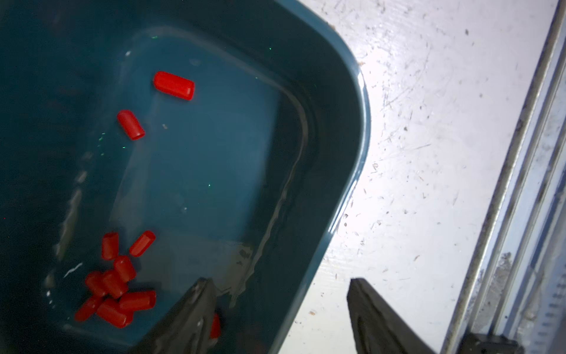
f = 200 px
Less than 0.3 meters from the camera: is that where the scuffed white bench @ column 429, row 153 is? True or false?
true

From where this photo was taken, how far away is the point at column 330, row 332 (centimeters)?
approximately 18.7 centimeters

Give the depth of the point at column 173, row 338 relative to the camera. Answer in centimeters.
approximately 6.4 centimeters

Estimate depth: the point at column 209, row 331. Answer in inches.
approximately 3.8 inches

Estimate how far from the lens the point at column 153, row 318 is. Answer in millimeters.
approximately 158 millimeters

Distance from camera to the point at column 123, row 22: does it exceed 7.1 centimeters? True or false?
true

